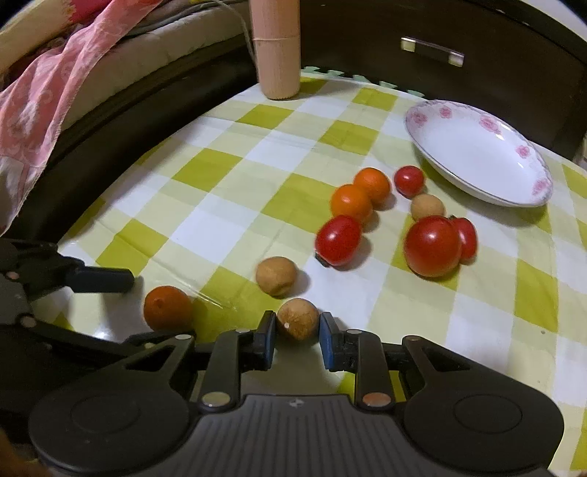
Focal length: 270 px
depth of the spot at pixel <344, 105> relative to the spot at pixel <499, 307>, how much more
0.157 meters

Which one is closer up, the spot at pixel <222, 43> or the spot at pixel <90, 98>?
the spot at pixel <90, 98>

At what distance from the camera does the spot at pixel <75, 241> appear?
0.216 meters

Work out how far the spot at pixel <298, 221> is from the camera's viewpoint.
0.220 meters

